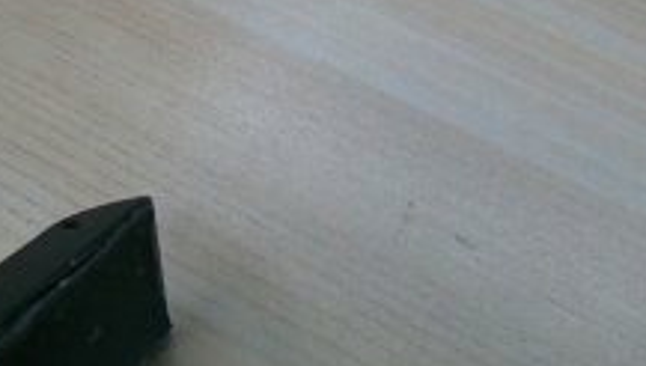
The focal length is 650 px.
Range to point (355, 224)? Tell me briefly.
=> Looks like 5.1 inches.
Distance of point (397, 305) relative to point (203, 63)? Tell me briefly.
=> 2.9 inches or so.
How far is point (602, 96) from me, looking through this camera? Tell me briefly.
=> Looks like 5.3 inches.
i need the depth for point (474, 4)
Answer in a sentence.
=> The depth is 6.0 inches.
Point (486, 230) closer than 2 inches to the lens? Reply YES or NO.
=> NO
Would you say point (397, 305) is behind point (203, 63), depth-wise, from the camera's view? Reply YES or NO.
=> NO
